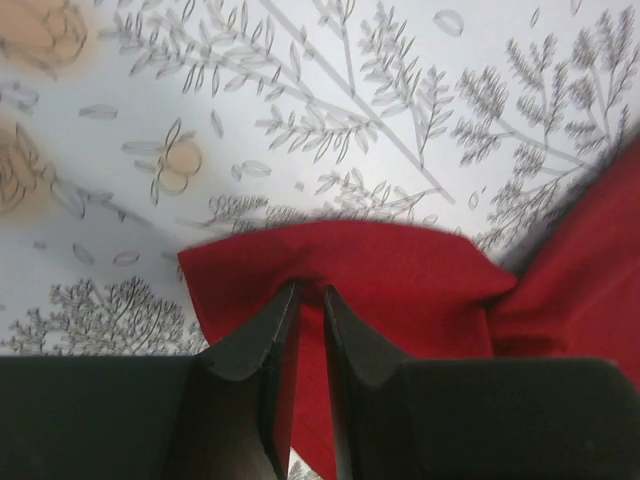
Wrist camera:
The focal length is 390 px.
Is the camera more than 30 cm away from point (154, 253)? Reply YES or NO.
NO
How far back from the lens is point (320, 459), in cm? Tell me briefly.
Around 19 cm.
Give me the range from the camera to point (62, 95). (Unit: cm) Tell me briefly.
That's 10 cm.
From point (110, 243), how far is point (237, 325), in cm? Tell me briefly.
Best guess: 5 cm.
